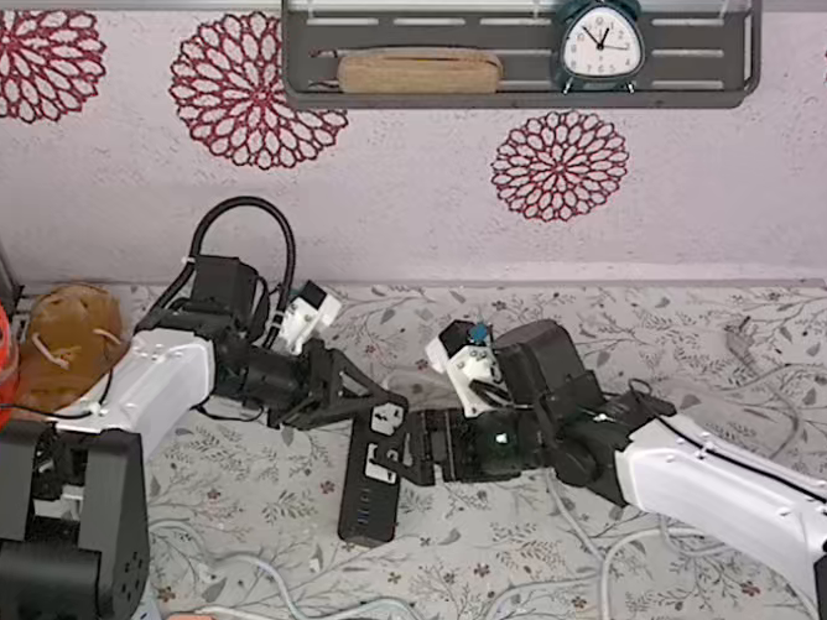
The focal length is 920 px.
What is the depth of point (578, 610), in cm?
94.6
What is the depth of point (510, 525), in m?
1.01
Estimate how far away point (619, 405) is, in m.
0.70
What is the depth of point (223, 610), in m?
0.94
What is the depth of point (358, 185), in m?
1.16
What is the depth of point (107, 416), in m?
0.62
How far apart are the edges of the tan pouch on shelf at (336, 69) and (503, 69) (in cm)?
16.4
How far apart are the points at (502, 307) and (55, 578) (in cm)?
76.8
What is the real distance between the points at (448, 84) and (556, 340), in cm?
33.3
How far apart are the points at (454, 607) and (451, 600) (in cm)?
0.8
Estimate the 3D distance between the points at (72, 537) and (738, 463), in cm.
43.4
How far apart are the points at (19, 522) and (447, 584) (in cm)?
49.6
